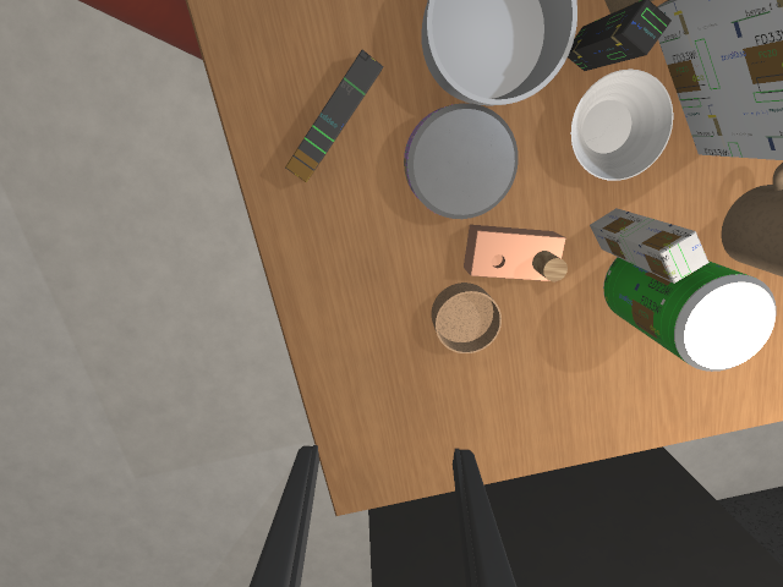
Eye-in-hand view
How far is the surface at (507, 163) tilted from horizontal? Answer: about 1 degree
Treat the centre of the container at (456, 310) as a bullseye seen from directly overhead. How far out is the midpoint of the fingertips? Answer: about 11.8 cm
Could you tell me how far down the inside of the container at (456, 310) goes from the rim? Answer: about 2.0 cm
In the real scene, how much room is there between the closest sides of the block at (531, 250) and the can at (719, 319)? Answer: about 5.5 cm
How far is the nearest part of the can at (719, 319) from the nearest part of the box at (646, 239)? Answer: about 1.1 cm
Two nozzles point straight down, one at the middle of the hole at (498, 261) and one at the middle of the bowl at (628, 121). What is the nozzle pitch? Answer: about 13.7 cm
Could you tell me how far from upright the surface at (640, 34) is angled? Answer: about 90 degrees
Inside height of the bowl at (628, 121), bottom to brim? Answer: about 2.3 cm
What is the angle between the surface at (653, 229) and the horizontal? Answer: about 90 degrees
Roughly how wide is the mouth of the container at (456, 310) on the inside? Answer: about 5.5 cm
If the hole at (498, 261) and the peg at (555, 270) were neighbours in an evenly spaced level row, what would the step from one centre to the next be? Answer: about 3.8 cm
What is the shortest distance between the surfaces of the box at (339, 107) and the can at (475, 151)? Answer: about 4.5 cm
